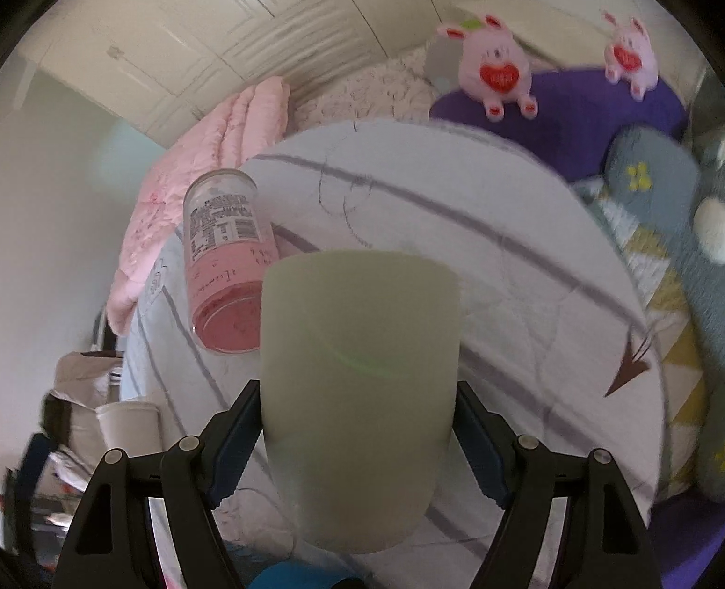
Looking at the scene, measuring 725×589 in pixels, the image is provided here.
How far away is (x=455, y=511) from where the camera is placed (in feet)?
0.33

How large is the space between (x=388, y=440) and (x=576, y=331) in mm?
98

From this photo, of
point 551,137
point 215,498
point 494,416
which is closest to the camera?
point 215,498

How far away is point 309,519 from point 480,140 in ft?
0.73

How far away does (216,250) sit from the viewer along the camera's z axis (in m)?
0.14

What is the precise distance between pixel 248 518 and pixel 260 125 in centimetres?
108.7

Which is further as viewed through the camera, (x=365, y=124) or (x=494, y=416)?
(x=365, y=124)

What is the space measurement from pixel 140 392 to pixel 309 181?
0.31 metres

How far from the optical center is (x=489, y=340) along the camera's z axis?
0.402ft

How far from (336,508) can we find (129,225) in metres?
1.57

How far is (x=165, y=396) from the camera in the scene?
226 mm

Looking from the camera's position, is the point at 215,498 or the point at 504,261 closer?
the point at 215,498

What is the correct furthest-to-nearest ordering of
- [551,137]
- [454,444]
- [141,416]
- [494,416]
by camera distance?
1. [551,137]
2. [141,416]
3. [454,444]
4. [494,416]

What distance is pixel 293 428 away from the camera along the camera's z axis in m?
0.08

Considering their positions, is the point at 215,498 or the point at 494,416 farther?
the point at 494,416

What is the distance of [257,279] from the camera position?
13.6cm

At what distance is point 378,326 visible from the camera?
77 mm

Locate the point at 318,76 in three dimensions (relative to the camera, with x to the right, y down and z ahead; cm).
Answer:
(-24.9, -130.9, 134.4)

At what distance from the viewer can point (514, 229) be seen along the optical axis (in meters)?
0.13

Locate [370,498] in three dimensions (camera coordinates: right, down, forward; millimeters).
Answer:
(3, 63, 73)

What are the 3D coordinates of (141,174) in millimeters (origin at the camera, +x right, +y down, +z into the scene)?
(-2229, -1269, 2117)

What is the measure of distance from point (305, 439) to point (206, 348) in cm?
10.8

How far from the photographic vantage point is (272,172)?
0.820 feet
